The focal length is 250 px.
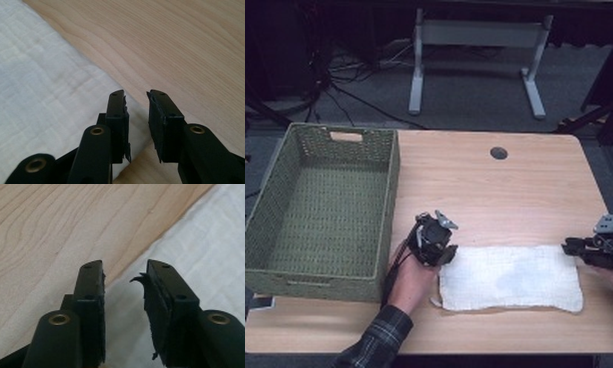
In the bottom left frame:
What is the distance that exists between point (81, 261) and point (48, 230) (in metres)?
0.03

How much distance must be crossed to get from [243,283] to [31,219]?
5.00 inches

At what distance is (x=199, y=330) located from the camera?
0.07m

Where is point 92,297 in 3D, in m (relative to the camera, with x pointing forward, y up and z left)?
(0.079, -0.007, 0.010)

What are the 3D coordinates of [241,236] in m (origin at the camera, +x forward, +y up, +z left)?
(0.155, 0.024, -0.072)

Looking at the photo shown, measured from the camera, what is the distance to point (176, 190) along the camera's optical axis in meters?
0.16

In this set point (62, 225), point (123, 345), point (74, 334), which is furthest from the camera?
point (62, 225)

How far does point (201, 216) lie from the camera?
157 mm

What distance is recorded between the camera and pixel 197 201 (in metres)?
0.16

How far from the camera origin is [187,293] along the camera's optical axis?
0.08 metres

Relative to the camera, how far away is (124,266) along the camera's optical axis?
0.453ft

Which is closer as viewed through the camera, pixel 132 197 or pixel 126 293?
pixel 126 293

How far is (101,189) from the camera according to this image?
0.514ft

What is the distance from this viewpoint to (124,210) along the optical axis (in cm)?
15.2

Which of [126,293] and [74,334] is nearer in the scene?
[74,334]

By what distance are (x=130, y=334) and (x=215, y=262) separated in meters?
0.07

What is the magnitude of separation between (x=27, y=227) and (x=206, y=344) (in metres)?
0.12

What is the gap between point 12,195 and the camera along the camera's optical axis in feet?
0.48

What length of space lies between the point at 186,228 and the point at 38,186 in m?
0.09

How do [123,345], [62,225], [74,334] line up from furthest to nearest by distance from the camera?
[62,225] > [123,345] > [74,334]

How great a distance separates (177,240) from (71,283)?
0.07 metres

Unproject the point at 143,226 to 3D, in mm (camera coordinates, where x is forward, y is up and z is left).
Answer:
(149, 29, -12)

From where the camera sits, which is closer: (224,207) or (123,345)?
(123,345)
